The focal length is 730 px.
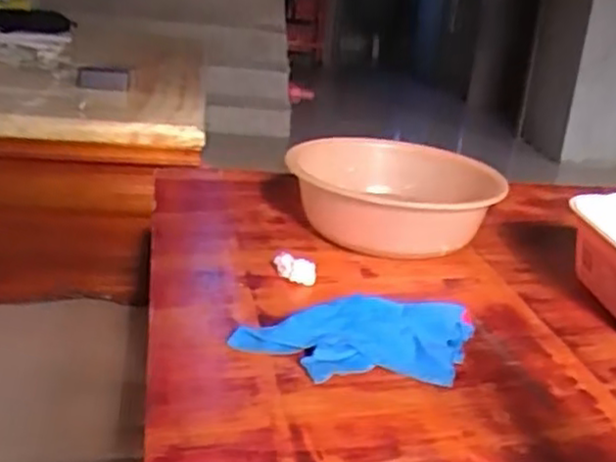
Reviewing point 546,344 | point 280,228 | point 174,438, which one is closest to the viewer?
point 174,438

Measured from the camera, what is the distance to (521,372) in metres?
0.776

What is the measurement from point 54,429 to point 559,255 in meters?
1.380

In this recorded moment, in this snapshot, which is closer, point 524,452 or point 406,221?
point 524,452

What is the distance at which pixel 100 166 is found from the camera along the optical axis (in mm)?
1778

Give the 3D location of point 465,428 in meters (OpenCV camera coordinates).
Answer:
(0.148, 0.185, 0.682)

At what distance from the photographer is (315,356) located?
0.759 metres

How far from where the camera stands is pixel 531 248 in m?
1.134

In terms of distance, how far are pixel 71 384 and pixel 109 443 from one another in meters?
0.177

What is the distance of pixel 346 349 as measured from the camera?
0.763m

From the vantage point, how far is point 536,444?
665 millimetres

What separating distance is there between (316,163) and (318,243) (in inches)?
8.23

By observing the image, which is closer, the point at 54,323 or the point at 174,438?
the point at 174,438

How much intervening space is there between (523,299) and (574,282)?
9.6cm

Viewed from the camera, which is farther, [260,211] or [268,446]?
[260,211]

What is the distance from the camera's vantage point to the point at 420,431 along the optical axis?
0.671m

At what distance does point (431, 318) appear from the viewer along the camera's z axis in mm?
841

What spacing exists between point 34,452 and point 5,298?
38.6cm

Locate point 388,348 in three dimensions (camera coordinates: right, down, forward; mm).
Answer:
(85, 125, 775)

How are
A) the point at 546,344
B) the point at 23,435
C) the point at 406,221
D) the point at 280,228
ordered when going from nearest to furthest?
the point at 546,344 < the point at 406,221 < the point at 280,228 < the point at 23,435

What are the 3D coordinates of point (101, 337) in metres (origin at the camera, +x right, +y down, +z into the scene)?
(-0.515, 0.266, 1.935)

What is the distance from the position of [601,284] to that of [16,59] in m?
2.019

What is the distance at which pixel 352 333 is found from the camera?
784mm
